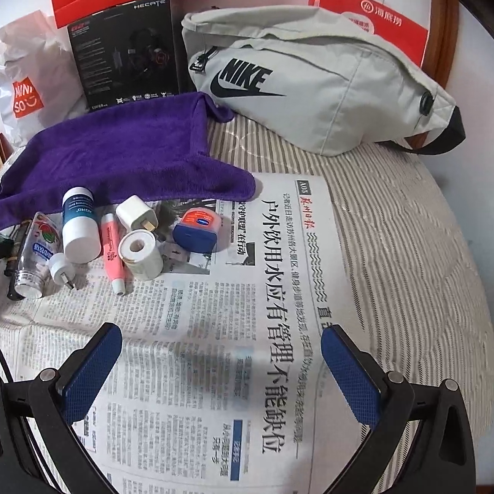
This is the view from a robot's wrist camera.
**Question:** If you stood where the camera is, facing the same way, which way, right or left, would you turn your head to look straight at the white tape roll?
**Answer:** left

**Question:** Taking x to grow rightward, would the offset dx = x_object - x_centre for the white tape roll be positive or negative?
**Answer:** negative

